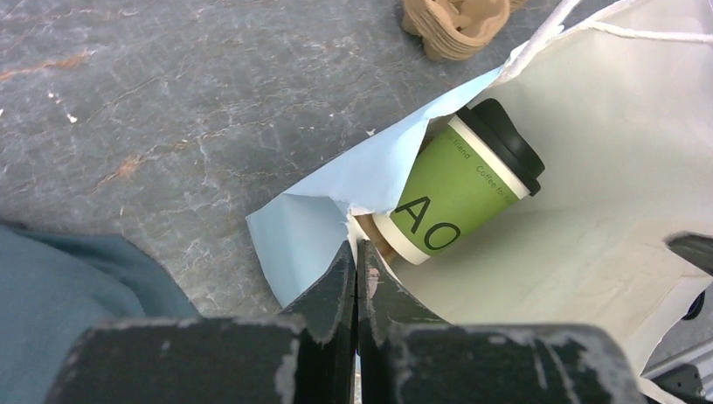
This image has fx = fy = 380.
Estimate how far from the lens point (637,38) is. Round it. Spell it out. twenty-two centimetres
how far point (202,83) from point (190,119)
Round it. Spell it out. four centimetres
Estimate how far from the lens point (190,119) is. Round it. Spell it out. thirty-five centimetres
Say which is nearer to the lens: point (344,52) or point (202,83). point (202,83)
